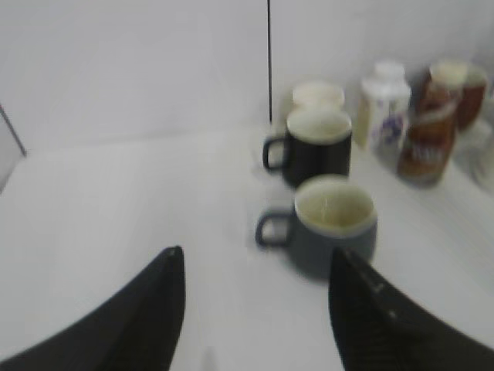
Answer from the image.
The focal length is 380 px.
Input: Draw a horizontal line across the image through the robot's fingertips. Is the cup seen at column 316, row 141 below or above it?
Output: Above
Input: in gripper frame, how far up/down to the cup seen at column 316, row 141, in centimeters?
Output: 5.0 down
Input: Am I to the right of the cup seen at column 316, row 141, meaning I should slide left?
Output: No
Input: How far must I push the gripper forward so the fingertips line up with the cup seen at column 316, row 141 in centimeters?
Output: 33.3
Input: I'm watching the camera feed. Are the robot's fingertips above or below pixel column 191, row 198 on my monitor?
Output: Below
